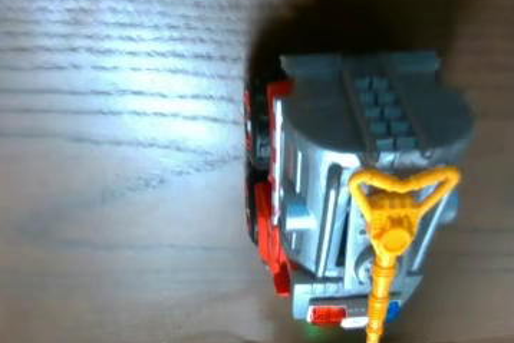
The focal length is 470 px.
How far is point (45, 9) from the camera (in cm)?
13.7
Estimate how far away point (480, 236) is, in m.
0.24
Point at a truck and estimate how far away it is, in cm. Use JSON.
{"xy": [358, 127], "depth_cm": 11.0}
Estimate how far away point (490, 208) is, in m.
0.23
